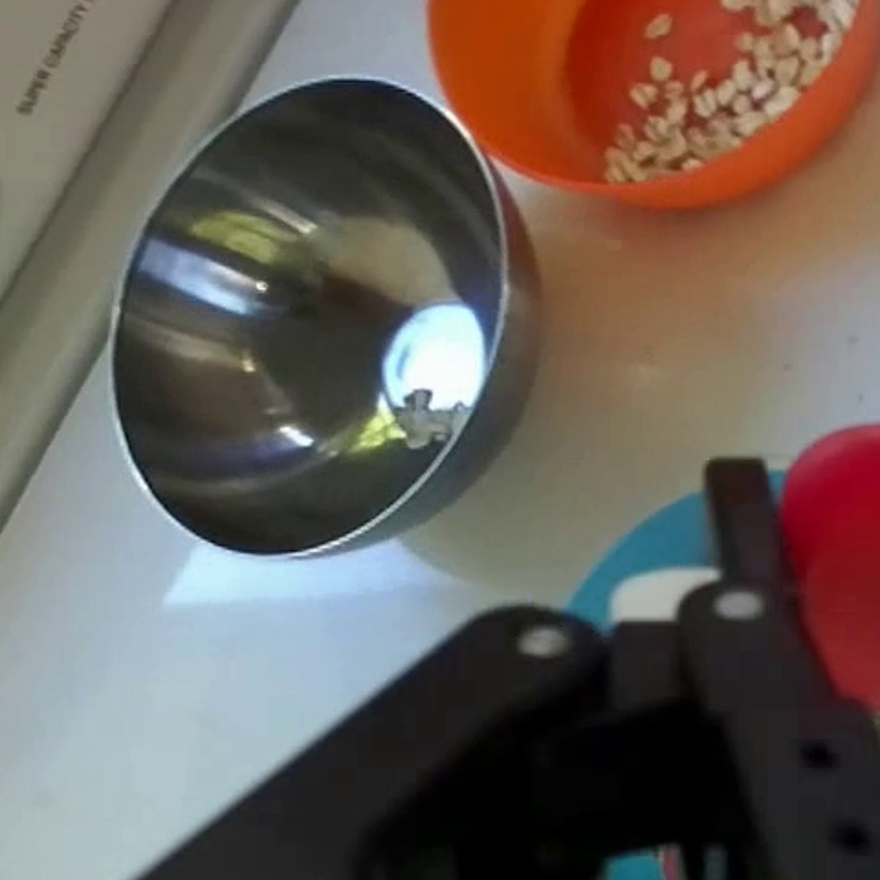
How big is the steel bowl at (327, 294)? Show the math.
True size ≈ 11.9 cm
Edge pixels: (324, 81), (324, 552)
Size in the image = 552 − 81 = 471 px
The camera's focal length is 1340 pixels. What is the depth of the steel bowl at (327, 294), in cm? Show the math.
Distance = focal length × true size / size in the image = 1340 × 11.9 / 471 = 33.9 cm
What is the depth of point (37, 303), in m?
0.448
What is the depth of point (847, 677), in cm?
16.3
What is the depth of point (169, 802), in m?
0.393
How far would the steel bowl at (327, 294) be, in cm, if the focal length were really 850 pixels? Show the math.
Distance = focal length × true size / size in the image = 850 × 11.9 / 471 = 21.5 cm
